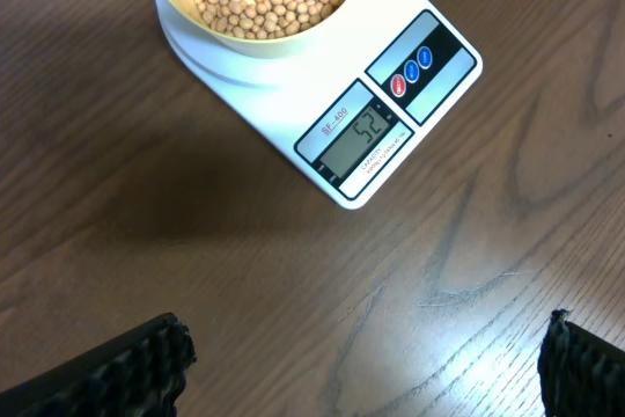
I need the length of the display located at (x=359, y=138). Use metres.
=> ~0.052 metres.
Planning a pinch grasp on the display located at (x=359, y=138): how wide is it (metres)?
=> ~0.019 metres.
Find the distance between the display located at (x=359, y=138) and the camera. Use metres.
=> ~0.262 metres.
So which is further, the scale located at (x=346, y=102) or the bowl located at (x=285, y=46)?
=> The scale.
